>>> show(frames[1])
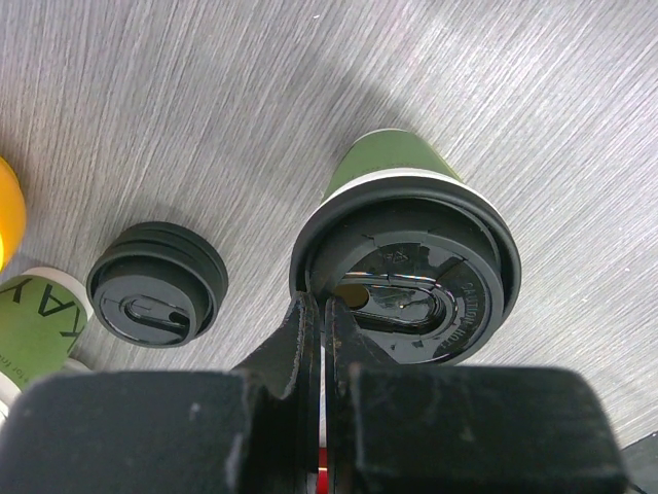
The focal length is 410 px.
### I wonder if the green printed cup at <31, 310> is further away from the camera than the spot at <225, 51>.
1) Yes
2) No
1)

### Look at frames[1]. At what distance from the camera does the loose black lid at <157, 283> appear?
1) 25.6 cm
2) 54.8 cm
1)

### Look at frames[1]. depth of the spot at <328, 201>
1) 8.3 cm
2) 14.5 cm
2)

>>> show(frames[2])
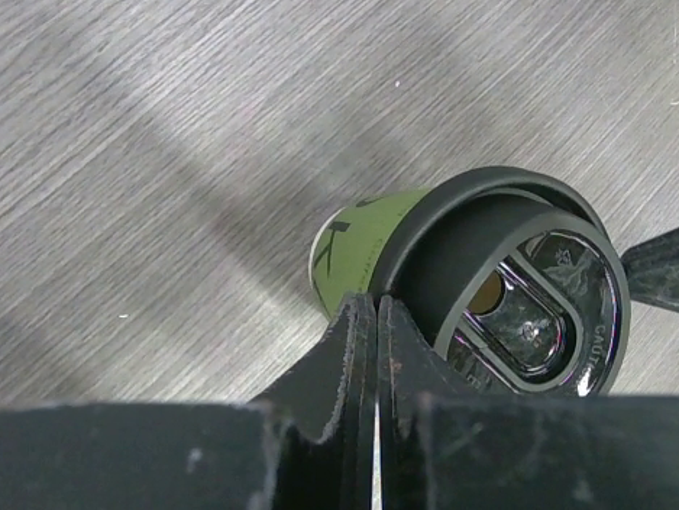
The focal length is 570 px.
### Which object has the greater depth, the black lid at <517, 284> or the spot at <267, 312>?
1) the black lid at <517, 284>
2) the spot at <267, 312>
2)

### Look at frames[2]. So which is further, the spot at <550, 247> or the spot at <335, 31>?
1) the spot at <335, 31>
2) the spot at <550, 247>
1)

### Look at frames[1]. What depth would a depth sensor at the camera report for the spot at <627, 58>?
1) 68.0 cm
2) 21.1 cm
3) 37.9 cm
2)

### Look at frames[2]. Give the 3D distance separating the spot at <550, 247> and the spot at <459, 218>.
2.6 cm

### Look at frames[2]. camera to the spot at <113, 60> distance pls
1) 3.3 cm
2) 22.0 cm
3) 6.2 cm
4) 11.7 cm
2)

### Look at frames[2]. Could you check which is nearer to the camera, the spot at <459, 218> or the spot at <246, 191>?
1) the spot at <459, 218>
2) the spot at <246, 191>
1)

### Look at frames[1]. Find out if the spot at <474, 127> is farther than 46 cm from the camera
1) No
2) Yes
1)

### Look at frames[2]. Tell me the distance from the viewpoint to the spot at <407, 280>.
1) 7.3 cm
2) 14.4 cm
2)

